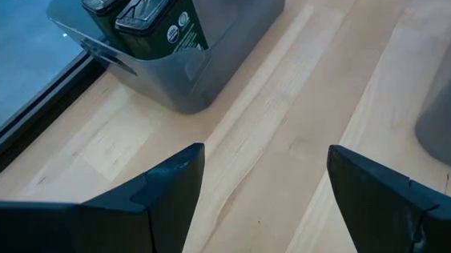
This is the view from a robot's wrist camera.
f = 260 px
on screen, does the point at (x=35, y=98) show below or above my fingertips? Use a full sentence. In the image, the point at (x=35, y=98) is above the fingertips.
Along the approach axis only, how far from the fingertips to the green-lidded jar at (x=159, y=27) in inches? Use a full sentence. The approach depth from the fingertips to the green-lidded jar at (x=159, y=27) is about 3.7 in.
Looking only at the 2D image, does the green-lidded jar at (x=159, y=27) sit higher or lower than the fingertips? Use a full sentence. The green-lidded jar at (x=159, y=27) is higher in the 2D image.
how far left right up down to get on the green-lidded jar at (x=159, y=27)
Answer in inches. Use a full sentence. Pointing the fingers straight at the green-lidded jar at (x=159, y=27) calls for a shift of 2.6 in left and 1.9 in up.
